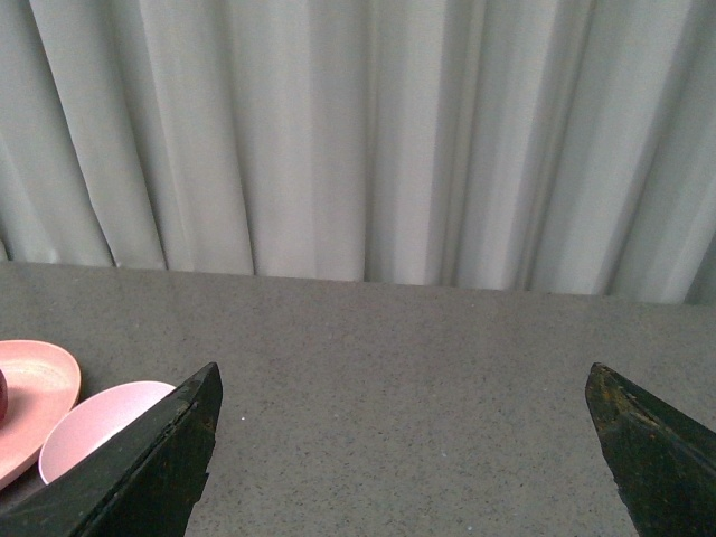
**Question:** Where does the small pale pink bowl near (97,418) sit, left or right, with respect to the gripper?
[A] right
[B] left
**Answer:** B

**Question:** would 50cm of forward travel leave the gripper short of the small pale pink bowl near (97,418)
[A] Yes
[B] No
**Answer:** B

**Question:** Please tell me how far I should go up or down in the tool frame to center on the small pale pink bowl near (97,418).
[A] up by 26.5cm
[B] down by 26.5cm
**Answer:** B

